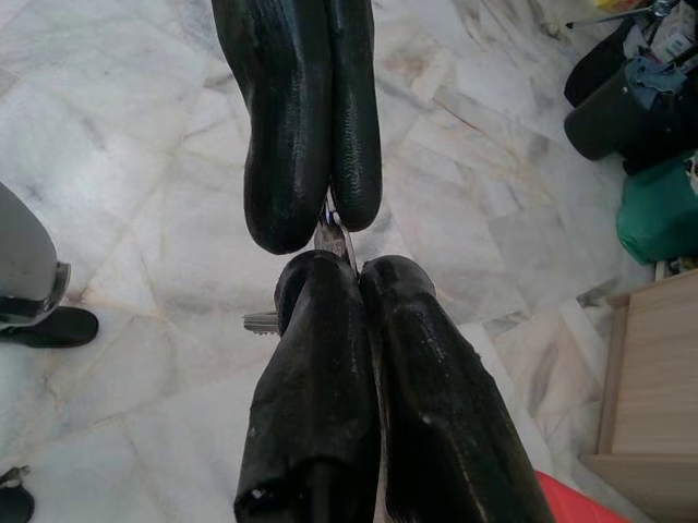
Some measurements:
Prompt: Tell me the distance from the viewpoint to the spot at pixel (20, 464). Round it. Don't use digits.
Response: sixty-seven centimetres

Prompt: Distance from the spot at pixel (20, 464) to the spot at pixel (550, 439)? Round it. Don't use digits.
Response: one hundred twelve centimetres

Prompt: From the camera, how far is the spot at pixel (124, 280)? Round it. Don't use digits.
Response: eighty-two centimetres

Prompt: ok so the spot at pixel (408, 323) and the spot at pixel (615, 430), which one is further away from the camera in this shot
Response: the spot at pixel (615, 430)

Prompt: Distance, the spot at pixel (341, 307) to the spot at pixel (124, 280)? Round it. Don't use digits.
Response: eighty-six centimetres

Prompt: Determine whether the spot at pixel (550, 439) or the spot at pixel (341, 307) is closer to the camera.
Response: the spot at pixel (341, 307)

